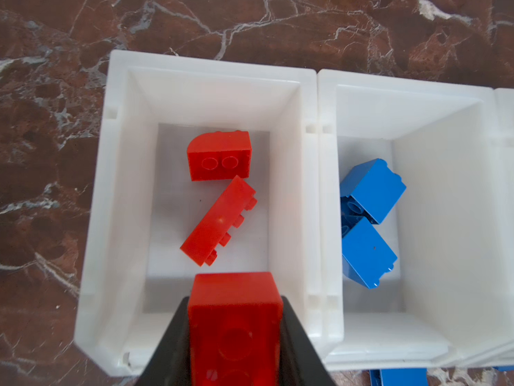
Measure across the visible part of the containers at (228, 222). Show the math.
Actual size ≈ 12.0 cm
Opposite edges: (91, 209), (320, 232)
Apparent size = √((320 - 91)² + (232 - 209)²) = 230 px
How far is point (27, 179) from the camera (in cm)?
19.0
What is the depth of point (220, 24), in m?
0.228
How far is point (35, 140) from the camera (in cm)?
19.5
